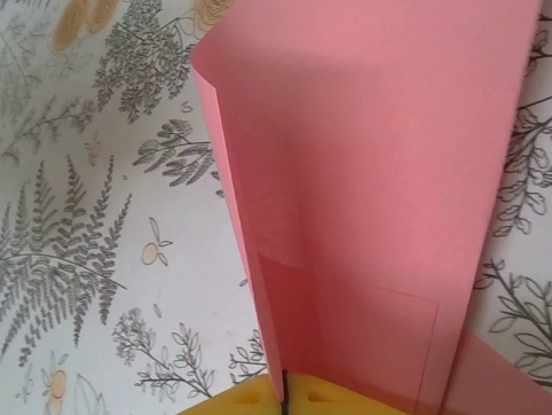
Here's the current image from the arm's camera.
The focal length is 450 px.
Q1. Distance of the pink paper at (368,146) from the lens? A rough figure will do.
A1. Close to 104 mm.

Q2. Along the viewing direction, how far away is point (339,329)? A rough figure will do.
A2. 98 mm.

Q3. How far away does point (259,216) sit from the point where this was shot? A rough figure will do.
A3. Close to 109 mm.

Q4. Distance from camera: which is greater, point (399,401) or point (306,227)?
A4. Point (306,227).

